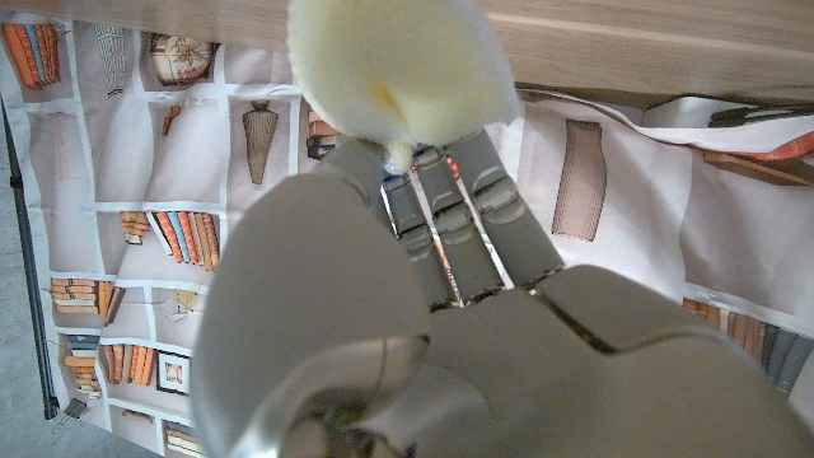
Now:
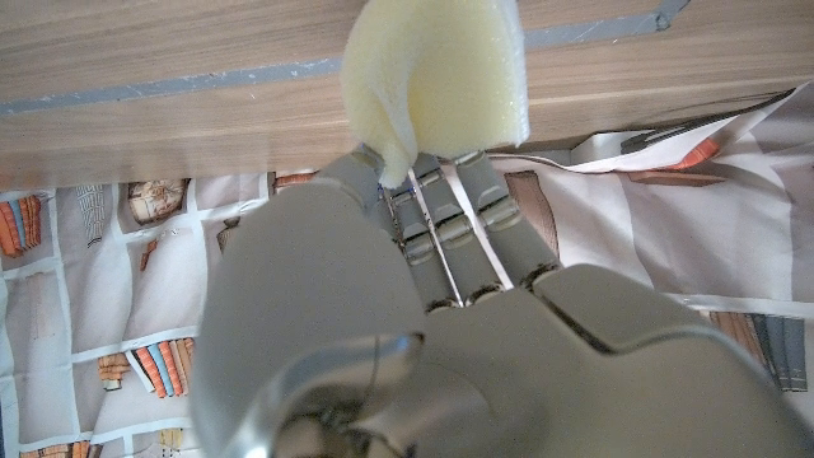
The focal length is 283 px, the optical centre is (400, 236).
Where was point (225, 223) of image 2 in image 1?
[253, 104]
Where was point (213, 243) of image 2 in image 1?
[237, 124]
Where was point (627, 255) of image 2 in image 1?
[670, 237]
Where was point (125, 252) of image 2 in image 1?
[146, 111]
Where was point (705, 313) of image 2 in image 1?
[725, 312]
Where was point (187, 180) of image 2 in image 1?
[215, 44]
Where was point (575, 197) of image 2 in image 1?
[636, 164]
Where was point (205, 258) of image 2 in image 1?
[229, 139]
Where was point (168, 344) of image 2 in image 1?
[186, 214]
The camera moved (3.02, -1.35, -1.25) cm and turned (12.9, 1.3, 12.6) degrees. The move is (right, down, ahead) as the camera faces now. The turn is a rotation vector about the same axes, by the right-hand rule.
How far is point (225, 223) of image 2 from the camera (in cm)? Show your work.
Match in image 1: (253, 104)
Lens distortion: small, but non-square pixels can throw off triangulation
Estimated depth ≈ 54.1 cm
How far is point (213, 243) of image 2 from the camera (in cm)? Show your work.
Match in image 1: (237, 124)
Lens distortion: small, but non-square pixels can throw off triangulation
Estimated depth ≈ 54.9 cm
